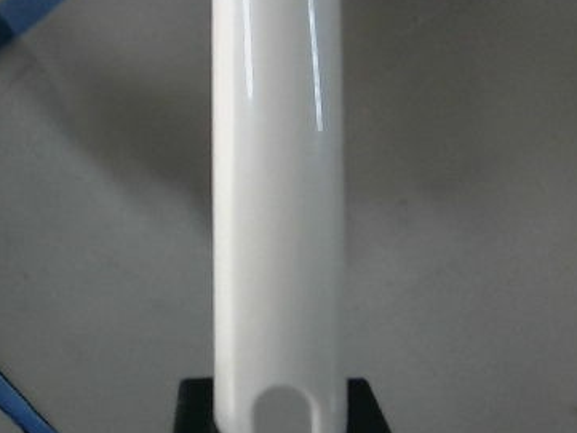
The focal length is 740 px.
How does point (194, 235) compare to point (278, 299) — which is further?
point (194, 235)

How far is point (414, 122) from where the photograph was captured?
197 millimetres

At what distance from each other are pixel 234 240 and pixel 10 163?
3.52 inches

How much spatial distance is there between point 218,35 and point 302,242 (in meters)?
0.04

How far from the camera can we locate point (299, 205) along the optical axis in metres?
0.13

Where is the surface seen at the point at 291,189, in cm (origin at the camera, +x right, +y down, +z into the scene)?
(0.1, -0.5, 13.1)

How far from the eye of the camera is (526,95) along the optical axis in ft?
0.64

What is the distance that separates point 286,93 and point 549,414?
0.502ft

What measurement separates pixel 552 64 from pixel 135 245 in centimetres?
12.1

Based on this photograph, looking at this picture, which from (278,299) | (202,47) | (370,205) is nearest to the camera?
(278,299)

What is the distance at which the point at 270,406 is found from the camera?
13.3 cm

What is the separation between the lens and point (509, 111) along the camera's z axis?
0.20 metres

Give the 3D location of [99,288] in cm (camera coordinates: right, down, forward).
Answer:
(-5.4, 2.1, 21.0)

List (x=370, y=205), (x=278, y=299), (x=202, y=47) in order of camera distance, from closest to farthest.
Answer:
(x=278, y=299) → (x=202, y=47) → (x=370, y=205)

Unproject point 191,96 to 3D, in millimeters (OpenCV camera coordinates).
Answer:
(-25, -31, 190)

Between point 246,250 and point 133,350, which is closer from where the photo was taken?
point 246,250

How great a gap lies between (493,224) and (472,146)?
0.02 meters

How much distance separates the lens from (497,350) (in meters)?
0.23

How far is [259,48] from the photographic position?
0.423 feet

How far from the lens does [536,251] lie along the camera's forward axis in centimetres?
21.3

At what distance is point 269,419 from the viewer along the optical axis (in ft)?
0.44

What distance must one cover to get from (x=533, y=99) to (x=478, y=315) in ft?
0.21
